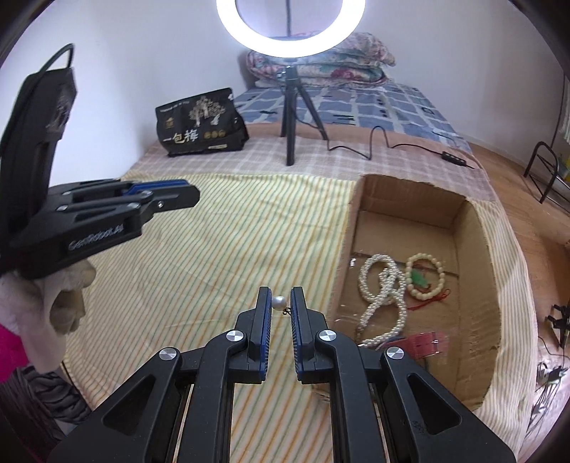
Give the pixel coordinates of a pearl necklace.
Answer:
(383,296)

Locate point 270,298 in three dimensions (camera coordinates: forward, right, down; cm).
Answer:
(10.8, -0.5, 3.1)

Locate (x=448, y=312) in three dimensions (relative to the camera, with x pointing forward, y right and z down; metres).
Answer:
(0.186, 0.193, 0.088)

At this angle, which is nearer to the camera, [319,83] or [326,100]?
[326,100]

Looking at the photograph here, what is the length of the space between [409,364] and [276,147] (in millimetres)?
478

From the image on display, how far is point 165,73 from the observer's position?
0.524 metres

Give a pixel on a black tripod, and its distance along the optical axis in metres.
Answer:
(290,107), 0.370 metres

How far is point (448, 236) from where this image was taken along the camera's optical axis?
0.246 meters

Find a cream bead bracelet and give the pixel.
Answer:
(425,274)

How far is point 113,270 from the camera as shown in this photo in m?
0.290

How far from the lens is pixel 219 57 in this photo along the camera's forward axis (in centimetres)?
73.8

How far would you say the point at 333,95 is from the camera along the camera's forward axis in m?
0.782

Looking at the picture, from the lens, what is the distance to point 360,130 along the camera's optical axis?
1.595 feet

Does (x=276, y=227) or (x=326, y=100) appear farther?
(x=326, y=100)

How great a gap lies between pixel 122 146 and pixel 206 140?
296 mm

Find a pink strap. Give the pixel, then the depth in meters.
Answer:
[425, 342], 0.127 meters

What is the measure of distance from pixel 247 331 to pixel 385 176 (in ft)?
0.835

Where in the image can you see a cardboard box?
(474, 249)

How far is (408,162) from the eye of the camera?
1.254 ft

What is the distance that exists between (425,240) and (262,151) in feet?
1.215

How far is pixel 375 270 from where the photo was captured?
0.236m

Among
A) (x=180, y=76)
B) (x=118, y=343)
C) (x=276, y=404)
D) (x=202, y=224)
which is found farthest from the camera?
(x=180, y=76)

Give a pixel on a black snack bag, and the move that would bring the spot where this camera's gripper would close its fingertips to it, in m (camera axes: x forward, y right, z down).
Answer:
(201, 122), offset (0.318, -0.189, -0.308)
